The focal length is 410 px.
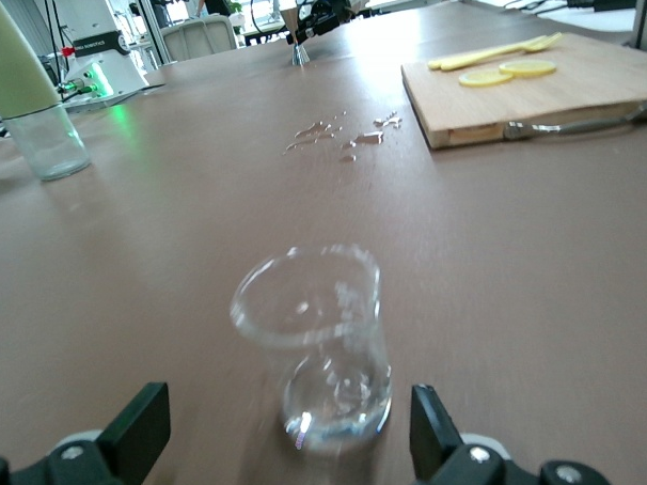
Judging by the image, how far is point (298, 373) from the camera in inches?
7.18

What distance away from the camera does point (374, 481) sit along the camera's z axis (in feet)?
0.45

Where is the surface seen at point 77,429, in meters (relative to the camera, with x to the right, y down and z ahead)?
(-0.108, 0.083, 0.179)

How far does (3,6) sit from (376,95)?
1.516 feet

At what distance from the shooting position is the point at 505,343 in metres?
0.17

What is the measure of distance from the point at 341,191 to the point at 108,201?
25.4 centimetres

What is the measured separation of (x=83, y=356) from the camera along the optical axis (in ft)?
0.72

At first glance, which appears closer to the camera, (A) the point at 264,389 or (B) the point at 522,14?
(A) the point at 264,389

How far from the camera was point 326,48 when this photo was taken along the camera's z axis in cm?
108.9

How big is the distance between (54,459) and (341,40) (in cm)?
126.2

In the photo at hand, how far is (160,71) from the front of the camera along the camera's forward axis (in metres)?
1.46

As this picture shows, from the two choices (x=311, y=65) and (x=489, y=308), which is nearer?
(x=489, y=308)

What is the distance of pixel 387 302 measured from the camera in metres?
0.21

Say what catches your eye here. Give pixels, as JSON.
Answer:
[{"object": "clear glass beaker", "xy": [315, 348]}]

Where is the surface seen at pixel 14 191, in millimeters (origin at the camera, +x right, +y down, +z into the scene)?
(-398, -65, 524)

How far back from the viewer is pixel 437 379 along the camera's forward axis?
0.17 meters

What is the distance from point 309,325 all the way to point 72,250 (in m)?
0.24

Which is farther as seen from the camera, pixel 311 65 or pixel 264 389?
pixel 311 65
